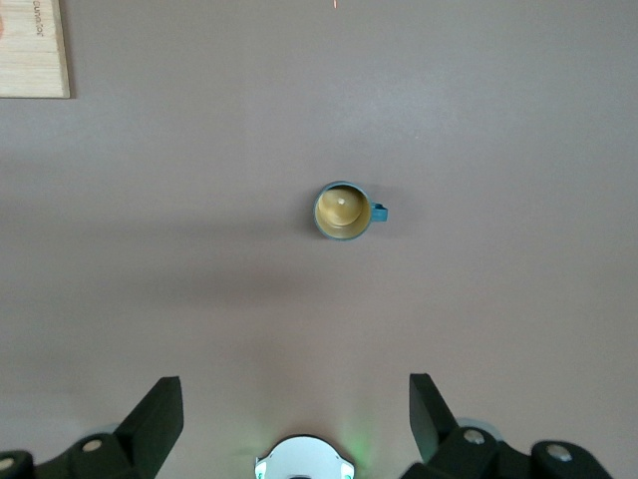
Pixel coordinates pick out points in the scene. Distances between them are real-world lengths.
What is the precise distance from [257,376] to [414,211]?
0.408m

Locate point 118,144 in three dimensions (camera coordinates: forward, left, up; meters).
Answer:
(0.621, 0.330, 0.157)

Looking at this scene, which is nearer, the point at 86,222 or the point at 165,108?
the point at 165,108

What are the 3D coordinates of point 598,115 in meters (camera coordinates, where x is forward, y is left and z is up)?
(0.586, -0.425, 0.193)

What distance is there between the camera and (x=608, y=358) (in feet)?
2.209

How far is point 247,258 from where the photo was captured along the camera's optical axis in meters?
0.658

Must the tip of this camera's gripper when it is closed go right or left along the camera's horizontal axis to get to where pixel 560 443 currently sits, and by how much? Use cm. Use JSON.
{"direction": "right", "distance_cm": 7.2}

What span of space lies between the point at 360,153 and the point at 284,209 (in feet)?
0.498

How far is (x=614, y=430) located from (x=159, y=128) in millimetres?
961

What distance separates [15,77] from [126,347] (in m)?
0.474

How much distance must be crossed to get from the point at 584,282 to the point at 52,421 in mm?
1014

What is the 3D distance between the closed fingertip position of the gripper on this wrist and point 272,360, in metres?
0.563

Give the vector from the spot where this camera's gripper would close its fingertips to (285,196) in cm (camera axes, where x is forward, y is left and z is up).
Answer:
(46.8, 4.8, 13.3)

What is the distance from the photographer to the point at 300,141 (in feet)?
2.006

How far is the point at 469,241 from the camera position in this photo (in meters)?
0.637

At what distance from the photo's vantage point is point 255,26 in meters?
0.576

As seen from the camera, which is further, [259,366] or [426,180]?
[259,366]

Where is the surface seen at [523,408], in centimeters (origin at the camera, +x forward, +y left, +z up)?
(70.1, -37.1, -30.7)

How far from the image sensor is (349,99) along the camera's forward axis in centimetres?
59.5

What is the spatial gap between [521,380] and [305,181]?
52.4 centimetres

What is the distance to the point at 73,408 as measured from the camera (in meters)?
0.737

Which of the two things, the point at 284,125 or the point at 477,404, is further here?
the point at 477,404

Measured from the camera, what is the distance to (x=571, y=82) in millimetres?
577

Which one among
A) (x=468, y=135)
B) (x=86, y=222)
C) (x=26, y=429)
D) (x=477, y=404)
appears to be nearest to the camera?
(x=468, y=135)

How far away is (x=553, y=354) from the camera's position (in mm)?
676

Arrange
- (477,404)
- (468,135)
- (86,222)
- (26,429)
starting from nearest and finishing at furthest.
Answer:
(468,135)
(86,222)
(477,404)
(26,429)

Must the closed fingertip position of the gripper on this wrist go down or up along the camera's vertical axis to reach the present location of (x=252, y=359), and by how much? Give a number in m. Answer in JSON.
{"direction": "down", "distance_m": 0.156}
